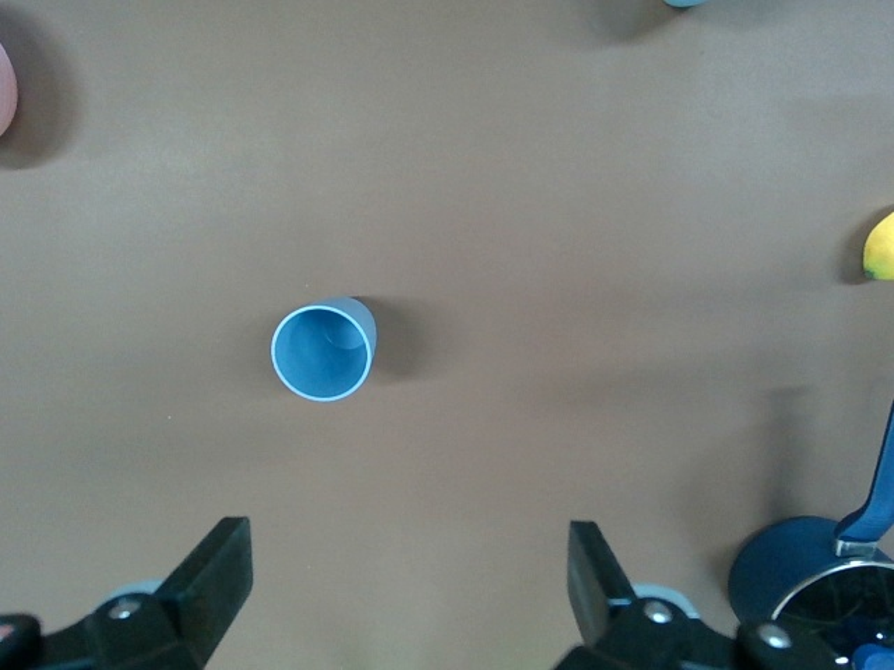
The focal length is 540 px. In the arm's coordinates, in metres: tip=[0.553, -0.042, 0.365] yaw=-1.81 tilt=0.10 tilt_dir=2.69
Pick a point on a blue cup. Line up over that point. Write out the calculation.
Blue cup: pixel (324, 342)
Spot straight below the gripper: (443, 317)
Gap right in the image: about -0.114 m
Gap up in the image: about -0.022 m
Image right, in the arm's axes = (cos(yaw), sin(yaw)) = (cos(-1.81), sin(-1.81)) = (-0.237, -0.972)
Image up, in the arm's axes = (-sin(yaw), cos(yaw)) = (0.972, -0.237)
Move = gap right * image right + gap up * image up = -0.114 * (-0.237, -0.972) + (-0.022) * (0.972, -0.237) = (0.006, 0.116) m
Target = tip + move = (0.553, -0.042) + (0.006, 0.116) = (0.559, 0.074) m
Distance to move = sqrt(0.006^2 + 0.116^2) = 0.116 m
Already lined up (within 0.02 m)? 0.116 >= 0.02, so no
